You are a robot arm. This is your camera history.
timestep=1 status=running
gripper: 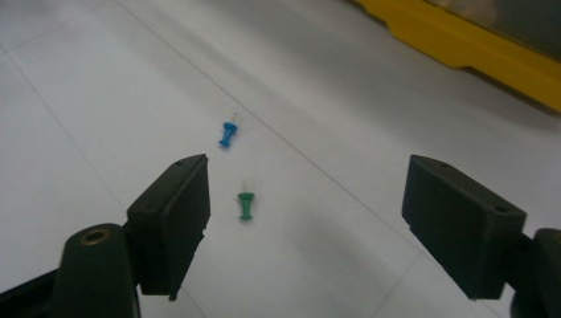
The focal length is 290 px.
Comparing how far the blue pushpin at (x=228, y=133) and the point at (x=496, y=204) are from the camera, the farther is the blue pushpin at (x=228, y=133).
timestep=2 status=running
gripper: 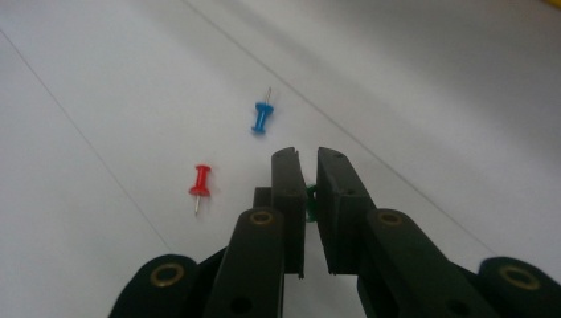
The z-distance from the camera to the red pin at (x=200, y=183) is 5.0 inches.
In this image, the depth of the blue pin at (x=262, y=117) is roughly 5.3 inches.
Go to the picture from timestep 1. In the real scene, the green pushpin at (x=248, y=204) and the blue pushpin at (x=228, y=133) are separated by 1.9 inches, point to point.
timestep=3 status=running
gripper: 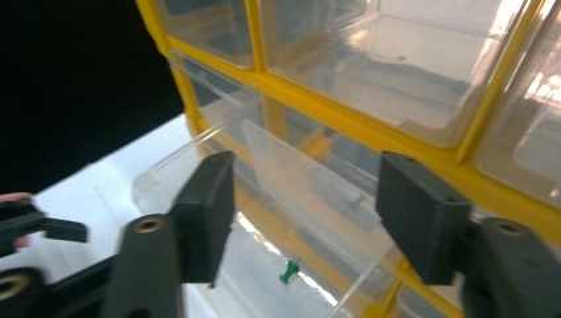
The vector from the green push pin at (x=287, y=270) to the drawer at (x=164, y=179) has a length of 7.5 inches.
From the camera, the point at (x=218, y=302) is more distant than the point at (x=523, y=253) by 9.2 inches.
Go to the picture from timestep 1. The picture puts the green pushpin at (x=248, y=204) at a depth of 5.9 inches.
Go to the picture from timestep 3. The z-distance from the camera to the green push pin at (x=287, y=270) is 11.8 inches.
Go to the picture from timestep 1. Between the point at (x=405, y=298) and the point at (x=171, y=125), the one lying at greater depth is the point at (x=171, y=125).
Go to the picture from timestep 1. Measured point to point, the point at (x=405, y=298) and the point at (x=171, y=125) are 6.3 inches apart.
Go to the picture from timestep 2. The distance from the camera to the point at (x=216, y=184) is 5.2 inches.
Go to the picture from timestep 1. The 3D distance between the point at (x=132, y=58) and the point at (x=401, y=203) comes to 8.2 inches.
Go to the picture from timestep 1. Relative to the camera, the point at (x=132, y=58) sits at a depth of 8.4 inches.
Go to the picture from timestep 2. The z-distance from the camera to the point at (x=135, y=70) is 6.3 inches.
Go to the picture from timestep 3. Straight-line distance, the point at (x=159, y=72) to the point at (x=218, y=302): 42.9 inches.
